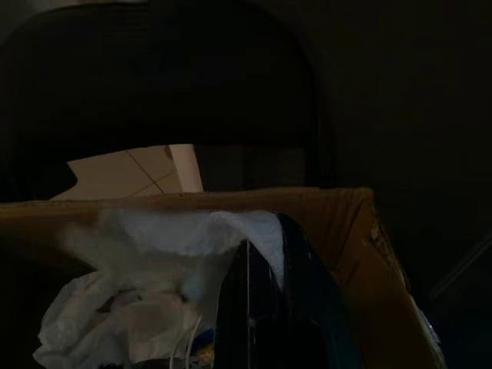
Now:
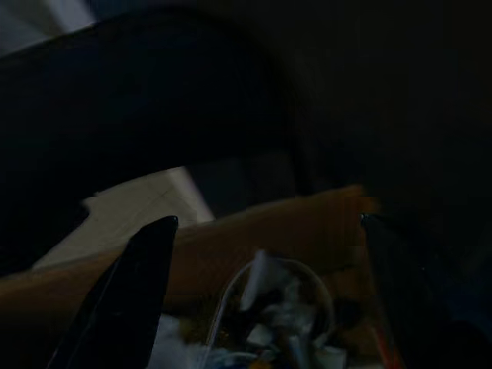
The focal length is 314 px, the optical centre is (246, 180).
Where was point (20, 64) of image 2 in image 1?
[97, 17]
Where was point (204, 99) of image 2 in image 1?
[251, 87]
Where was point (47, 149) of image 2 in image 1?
[98, 98]
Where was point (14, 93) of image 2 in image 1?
[85, 41]
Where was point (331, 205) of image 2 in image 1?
[348, 200]
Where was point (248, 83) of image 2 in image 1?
[293, 83]
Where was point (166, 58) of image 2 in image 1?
[228, 44]
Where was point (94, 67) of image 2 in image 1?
[163, 35]
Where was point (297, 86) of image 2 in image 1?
[332, 96]
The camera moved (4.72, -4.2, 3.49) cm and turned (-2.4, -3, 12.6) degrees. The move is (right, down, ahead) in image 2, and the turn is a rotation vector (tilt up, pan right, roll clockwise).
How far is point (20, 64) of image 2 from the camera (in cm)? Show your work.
In image 1: (97, 17)
Lens distortion: small
Corrected for the turn = (97, 17) rotated by (2.4, 3, -12.6) degrees = (81, 39)
Parallax in x = 81 - 20 = 61 px
Pixels from centre = 81 - 246 = -165 px
Depth = (focal length * move right - pixels from centre * move ahead) / parallax = (314 * 4.72 - (-165) * 3.49) / 61 = (1482.08 - (-575.85)) / 61 = 2057.93 / 61 = 33.7 cm
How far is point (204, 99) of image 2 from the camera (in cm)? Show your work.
In image 1: (251, 87)
Lens distortion: small
Corrected for the turn = (251, 87) rotated by (2.4, 3, -12.6) degrees = (245, 72)
Parallax in x = 245 - 204 = 41 px
Pixels from centre = 245 - 246 = -1 px
Depth = (focal length * move right - pixels from centre * move ahead) / parallax = (314 * 4.72 - (-1) * 3.49) / 41 = (1482.08 - (-3.49)) / 41 = 1485.57 / 41 = 36.2 cm
